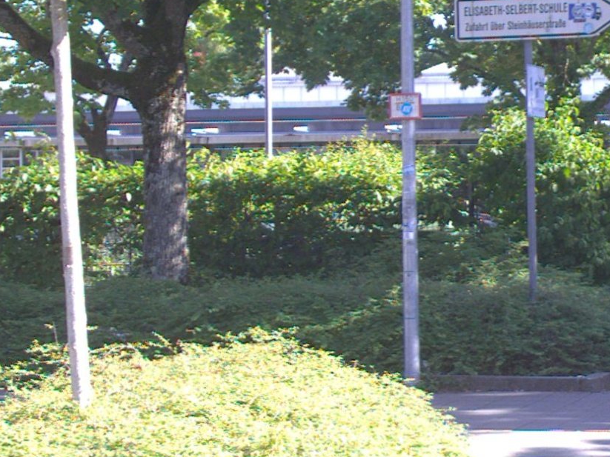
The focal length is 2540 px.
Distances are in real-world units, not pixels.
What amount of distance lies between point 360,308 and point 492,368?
1.26m

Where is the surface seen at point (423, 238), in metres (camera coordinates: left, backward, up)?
(-1.07, -22.99, -0.09)

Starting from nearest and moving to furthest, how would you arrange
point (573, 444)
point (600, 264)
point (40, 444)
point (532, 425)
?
1. point (40, 444)
2. point (573, 444)
3. point (532, 425)
4. point (600, 264)

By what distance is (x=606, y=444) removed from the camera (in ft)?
51.5

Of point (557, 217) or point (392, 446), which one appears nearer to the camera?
point (392, 446)

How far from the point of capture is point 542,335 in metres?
19.4

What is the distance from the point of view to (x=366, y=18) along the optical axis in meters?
37.0

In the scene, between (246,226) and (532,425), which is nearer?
(532,425)

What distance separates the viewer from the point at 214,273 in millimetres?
22254

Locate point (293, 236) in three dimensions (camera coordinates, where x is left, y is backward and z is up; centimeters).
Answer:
(11, -2315, -7)

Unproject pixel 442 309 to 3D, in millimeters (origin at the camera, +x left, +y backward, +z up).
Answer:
(-1062, -19652, -623)

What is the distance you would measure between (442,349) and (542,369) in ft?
2.56

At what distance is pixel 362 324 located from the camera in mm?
19717

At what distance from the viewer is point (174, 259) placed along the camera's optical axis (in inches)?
874

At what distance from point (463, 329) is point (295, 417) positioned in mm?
6679

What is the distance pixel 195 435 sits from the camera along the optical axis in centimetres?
1201

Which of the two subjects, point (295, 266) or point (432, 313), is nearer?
point (432, 313)

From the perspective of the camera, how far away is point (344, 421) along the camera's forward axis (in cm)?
1325

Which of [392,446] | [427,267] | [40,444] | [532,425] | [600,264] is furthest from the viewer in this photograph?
[600,264]

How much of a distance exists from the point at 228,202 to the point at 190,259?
52.2 inches

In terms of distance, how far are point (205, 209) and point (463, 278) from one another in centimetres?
245

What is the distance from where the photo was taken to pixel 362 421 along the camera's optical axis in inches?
531

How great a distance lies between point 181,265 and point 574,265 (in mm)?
3443
